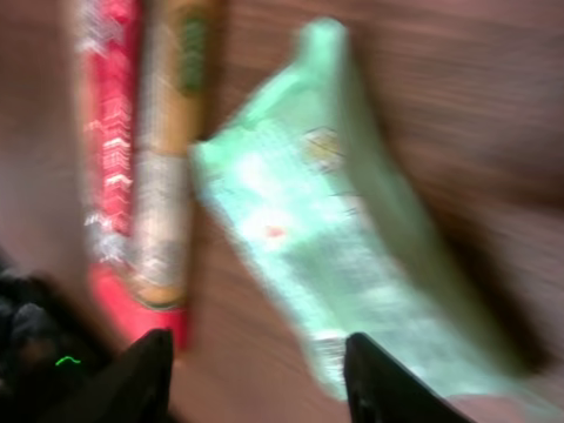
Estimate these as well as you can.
Is the surface at (x=353, y=269) less than 8 cm away from where the picture was taken? Answer yes or no. Answer: No
Tell me how far into the scene the surface at (x=536, y=181) sits, measured from the camera. Answer: Approximately 10.5 cm
Would you say the surface at (x=42, y=370) lies more than 88 cm from where the camera is? Answer yes or no. Answer: No
Which is further off, the surface at (x=21, y=145) or the surface at (x=535, y=382)? Answer: The surface at (x=21, y=145)
How far into the scene is the surface at (x=481, y=192), counting from the camera? Answer: Approximately 11.4 cm
